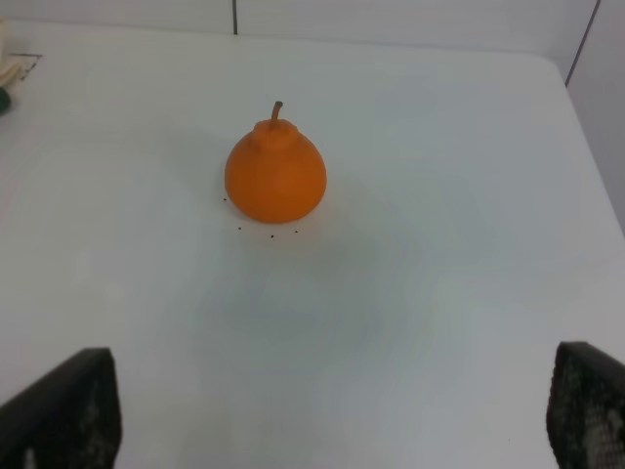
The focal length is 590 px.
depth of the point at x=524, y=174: 527 mm
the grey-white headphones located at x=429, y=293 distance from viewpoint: no grey-white headphones visible
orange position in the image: x=275, y=179
